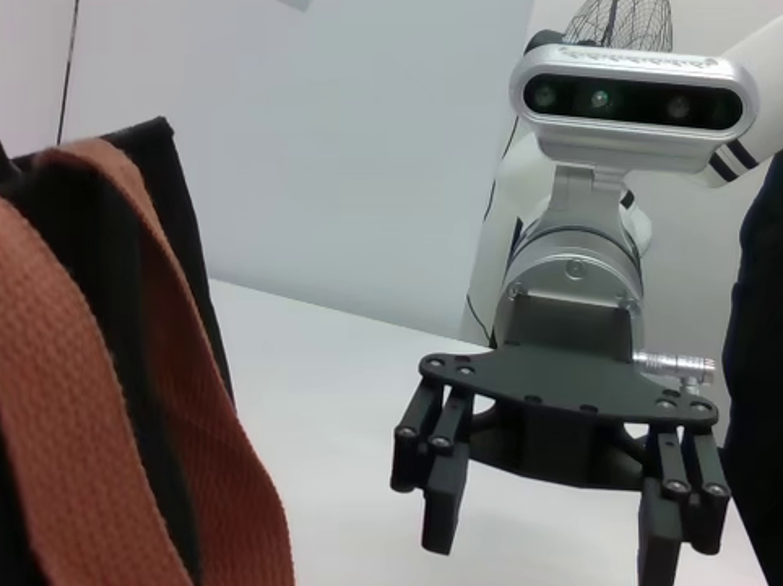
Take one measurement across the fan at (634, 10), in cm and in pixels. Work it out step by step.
Real size ≈ 17.7 cm
Endpoints: (581, 6), (670, 13)
Size in the image = √((670 − 581)² + (13 − 6)²) = 89 px
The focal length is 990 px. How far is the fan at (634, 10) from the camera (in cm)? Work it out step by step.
Depth = focal length × real size / size in the image = 990 × 17.7 / 89 = 196.9 cm
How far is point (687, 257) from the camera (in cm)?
206.3
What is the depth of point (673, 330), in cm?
211.1
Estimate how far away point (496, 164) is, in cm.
85.6
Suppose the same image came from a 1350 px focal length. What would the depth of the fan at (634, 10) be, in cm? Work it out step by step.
Depth = focal length × real size / size in the image = 1350 × 17.7 / 89 = 268.5 cm
